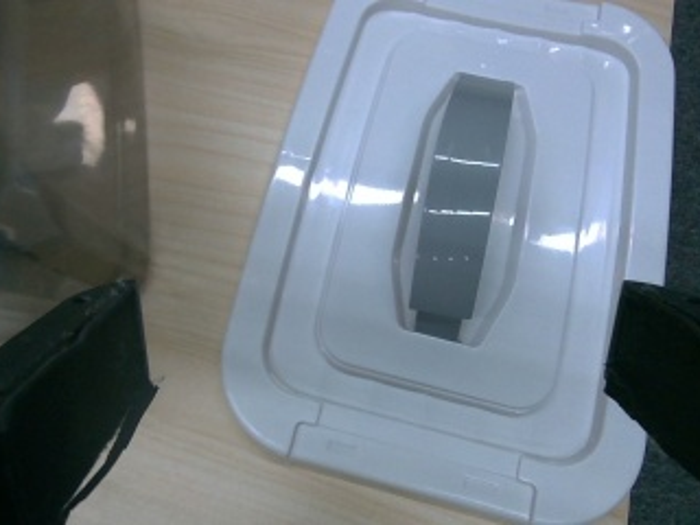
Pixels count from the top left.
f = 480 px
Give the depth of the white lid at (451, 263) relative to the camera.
The distance between the lens and the white lid at (451, 263) is 18.1 cm.
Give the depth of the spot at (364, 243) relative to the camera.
The distance between the lens and the spot at (364, 243) is 21.2 cm.
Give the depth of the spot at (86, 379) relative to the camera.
The distance between the lens and the spot at (86, 379) is 6.7 cm.
